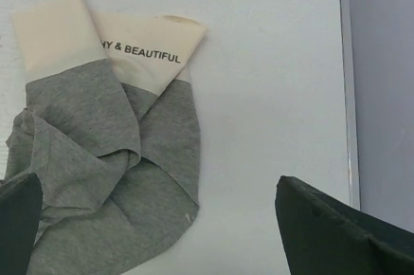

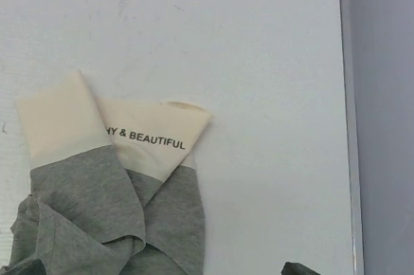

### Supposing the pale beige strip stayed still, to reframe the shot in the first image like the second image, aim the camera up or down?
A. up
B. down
A. up

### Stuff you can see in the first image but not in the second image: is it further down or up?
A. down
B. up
A. down

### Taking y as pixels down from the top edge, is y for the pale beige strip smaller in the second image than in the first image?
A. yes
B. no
B. no

